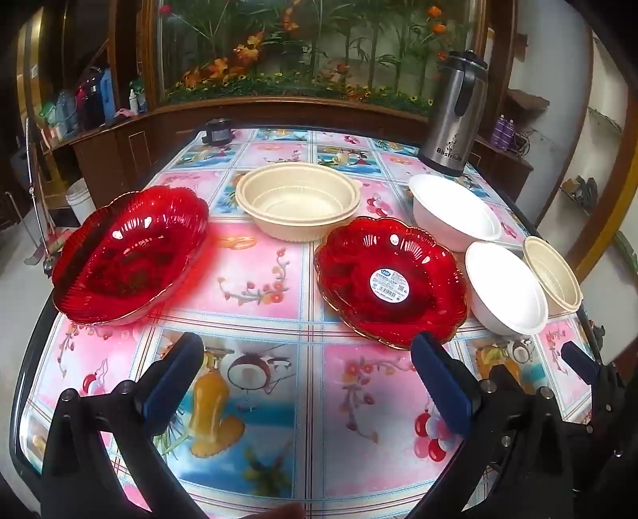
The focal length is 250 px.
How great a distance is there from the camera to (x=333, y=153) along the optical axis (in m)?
0.476

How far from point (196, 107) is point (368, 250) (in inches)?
49.49

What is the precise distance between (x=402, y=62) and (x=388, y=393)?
58.25 inches

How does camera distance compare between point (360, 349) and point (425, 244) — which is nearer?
point (360, 349)

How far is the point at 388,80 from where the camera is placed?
3.330ft

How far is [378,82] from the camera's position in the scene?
1023mm

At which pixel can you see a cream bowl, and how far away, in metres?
[299,199], 0.338 metres

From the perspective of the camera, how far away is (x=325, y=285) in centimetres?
20.9

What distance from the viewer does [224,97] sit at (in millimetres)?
1021

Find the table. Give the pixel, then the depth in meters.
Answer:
[307,255], 0.266 meters

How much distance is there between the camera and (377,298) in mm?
231

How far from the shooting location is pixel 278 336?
19.9 cm

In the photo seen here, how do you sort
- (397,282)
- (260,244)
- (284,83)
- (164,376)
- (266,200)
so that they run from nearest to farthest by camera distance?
(164,376), (397,282), (260,244), (266,200), (284,83)

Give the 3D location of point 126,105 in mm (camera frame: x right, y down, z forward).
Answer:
(-1045, -905, 917)

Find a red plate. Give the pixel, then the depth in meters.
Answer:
[127,255], 0.244 meters

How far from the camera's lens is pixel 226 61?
882 mm

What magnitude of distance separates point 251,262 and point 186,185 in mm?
217

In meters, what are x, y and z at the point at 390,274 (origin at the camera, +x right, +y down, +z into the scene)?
(0.089, 0.014, 0.252)

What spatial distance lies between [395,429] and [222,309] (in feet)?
0.588

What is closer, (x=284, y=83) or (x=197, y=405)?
(x=197, y=405)
